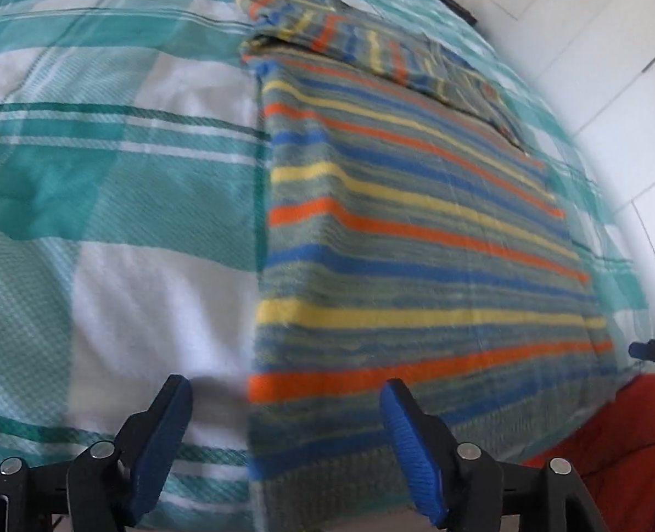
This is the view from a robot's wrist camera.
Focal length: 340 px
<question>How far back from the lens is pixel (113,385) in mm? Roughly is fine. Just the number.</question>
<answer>93</answer>
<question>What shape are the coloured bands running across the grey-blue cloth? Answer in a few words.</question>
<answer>Long, narrow stripes</answer>
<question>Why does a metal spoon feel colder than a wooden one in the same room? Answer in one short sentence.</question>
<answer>Metal conducts heat away from your hand faster than wood does.</answer>
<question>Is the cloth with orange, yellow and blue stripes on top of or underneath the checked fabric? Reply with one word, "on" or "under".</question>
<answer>on</answer>
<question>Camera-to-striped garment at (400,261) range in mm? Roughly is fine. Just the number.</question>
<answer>177</answer>
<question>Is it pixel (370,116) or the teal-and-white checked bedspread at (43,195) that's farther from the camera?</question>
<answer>pixel (370,116)</answer>
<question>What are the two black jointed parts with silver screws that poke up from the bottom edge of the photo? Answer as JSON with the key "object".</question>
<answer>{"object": "gripper fingers"}</answer>
